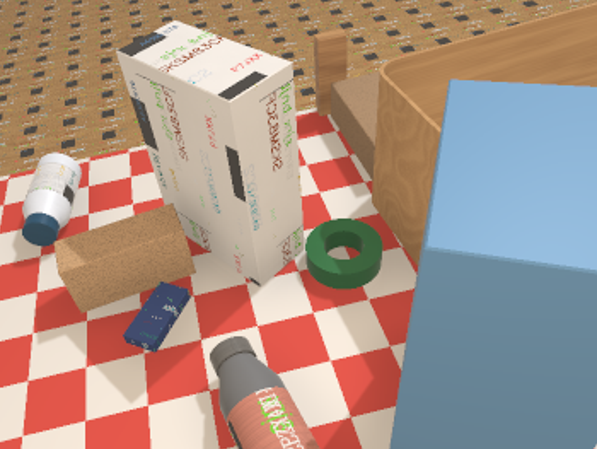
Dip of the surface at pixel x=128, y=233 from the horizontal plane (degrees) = 0
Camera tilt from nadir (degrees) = 46
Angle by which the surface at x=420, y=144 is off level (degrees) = 90
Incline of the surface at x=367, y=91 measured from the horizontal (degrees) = 0
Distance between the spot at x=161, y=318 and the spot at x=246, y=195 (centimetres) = 12.1
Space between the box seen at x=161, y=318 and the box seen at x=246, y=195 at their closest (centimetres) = 4.3
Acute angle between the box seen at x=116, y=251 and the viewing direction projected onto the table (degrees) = 69
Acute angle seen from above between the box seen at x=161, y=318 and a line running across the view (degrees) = 69
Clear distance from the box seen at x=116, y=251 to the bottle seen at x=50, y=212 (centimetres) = 4.8
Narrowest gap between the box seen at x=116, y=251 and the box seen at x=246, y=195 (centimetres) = 0.8
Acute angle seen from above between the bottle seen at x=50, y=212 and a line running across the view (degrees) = 84
